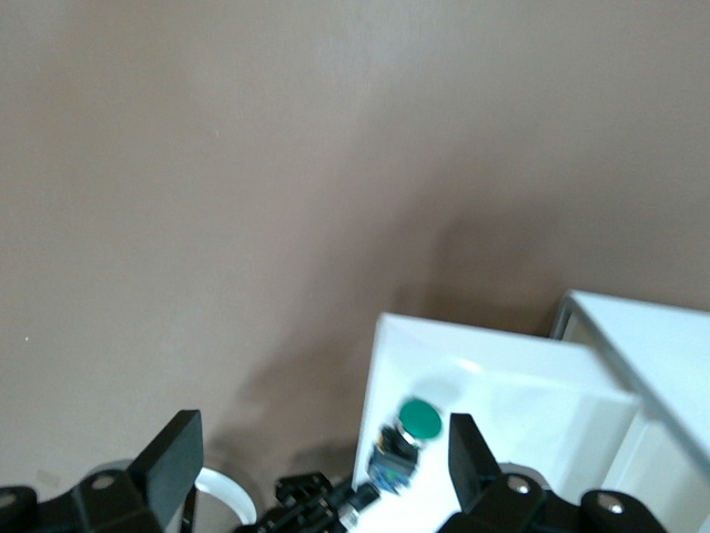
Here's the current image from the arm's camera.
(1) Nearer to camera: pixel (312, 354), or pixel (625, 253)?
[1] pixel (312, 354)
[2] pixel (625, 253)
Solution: [2]
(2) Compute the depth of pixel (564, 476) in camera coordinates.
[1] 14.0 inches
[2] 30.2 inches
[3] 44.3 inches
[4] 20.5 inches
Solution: [1]
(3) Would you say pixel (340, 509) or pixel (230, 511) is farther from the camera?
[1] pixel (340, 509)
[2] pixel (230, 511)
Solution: [2]
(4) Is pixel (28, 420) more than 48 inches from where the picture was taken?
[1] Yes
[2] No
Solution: [2]
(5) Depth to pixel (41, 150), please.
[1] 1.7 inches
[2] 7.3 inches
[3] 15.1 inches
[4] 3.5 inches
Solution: [3]
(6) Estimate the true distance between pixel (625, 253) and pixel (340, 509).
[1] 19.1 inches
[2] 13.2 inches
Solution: [2]
